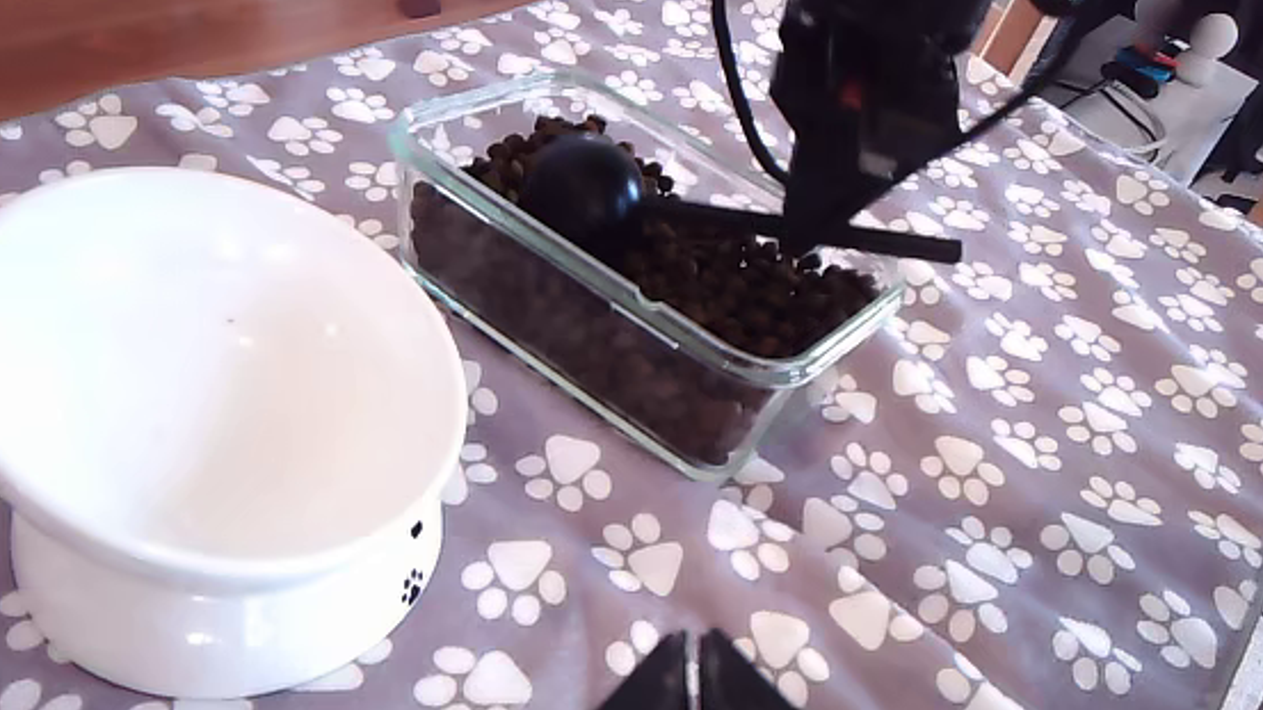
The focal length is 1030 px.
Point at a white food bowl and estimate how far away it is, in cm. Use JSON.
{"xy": [174, 393], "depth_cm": 29.4}
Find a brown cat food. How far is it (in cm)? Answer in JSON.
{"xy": [745, 288], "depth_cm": 40.6}
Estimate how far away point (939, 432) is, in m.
0.432
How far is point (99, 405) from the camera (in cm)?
27.3
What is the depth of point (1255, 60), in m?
2.128
